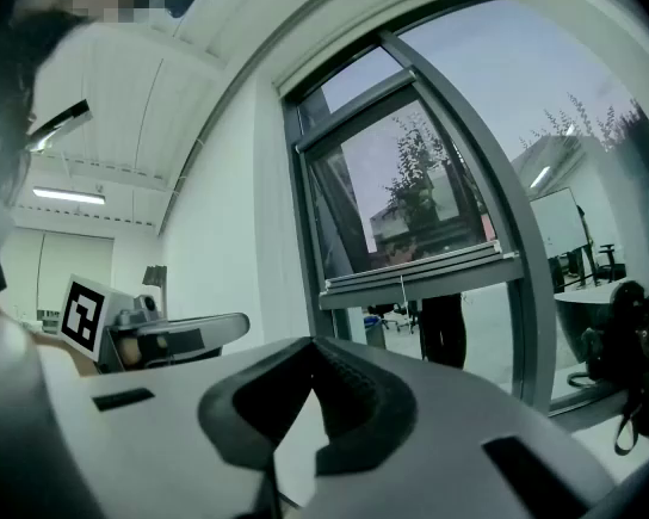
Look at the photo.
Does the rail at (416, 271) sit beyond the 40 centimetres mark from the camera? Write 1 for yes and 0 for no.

1

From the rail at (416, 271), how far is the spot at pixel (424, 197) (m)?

It's about 0.279 metres.

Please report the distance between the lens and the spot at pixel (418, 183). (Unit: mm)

It's roughly 615 millimetres from the lens.

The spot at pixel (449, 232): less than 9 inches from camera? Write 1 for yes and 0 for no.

0

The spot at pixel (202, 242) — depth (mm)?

Around 1051 millimetres.

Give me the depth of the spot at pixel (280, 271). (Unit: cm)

Close to 69.5 centimetres.

